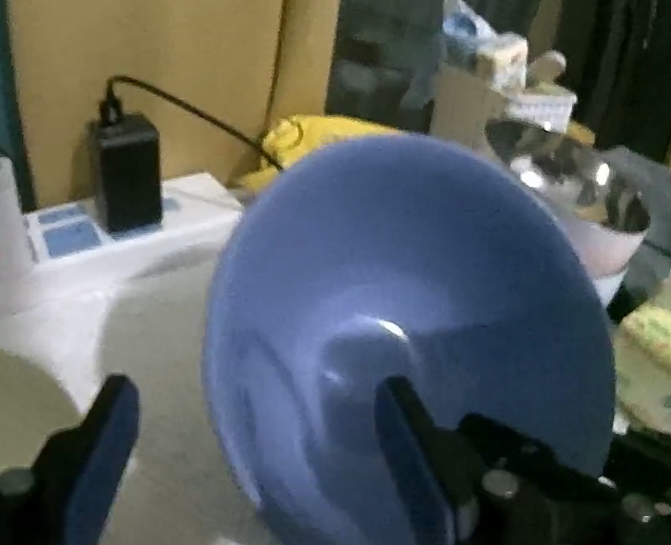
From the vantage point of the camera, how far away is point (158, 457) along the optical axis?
0.661 ft

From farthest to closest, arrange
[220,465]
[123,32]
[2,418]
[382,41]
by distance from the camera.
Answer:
[382,41], [123,32], [220,465], [2,418]

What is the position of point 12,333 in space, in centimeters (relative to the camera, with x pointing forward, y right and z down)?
(23.7, -18.2, 3.6)

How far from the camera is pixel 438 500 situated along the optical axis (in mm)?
82

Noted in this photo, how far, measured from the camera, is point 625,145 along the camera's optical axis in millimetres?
910

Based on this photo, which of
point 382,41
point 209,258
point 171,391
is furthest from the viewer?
point 382,41

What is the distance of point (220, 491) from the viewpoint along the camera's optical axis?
7.65 inches

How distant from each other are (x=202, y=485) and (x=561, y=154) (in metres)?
0.284

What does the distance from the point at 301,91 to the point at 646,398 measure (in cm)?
31.7

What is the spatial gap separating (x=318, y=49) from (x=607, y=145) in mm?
844

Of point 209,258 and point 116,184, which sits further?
point 209,258

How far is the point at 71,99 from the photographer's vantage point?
26.7 cm

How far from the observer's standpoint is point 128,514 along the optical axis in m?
0.176

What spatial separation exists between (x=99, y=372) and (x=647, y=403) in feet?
1.012

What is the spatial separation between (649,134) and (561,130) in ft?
2.211

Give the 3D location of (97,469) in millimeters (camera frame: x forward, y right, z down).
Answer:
(80, -44, 38)

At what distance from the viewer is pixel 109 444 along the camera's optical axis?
0.290 ft

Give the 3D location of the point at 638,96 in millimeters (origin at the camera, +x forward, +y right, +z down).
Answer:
(833, 641, -349)

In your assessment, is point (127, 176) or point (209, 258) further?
point (209, 258)

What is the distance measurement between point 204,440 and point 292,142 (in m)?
0.211

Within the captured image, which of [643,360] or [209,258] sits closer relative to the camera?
[643,360]

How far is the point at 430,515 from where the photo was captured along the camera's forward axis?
83 mm

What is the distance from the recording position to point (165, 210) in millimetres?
314
